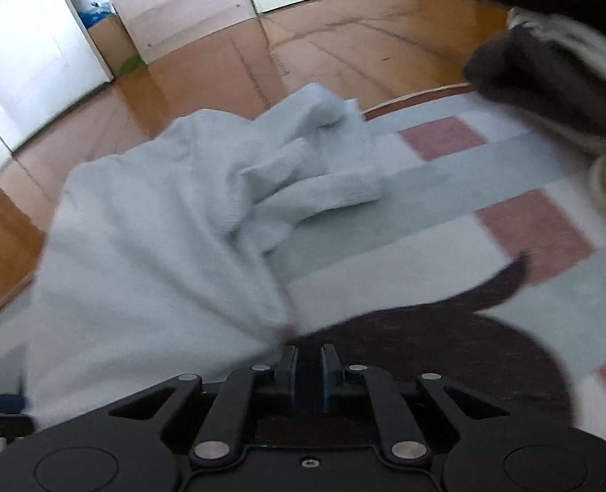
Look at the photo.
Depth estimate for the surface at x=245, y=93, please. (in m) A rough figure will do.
0.48 metres
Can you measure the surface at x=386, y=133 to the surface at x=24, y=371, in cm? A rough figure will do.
42 centimetres
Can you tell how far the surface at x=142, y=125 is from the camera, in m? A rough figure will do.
0.57 metres
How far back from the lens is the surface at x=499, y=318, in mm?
160 millimetres
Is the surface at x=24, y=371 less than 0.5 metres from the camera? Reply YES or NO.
YES
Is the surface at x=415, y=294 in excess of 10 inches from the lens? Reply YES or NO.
NO
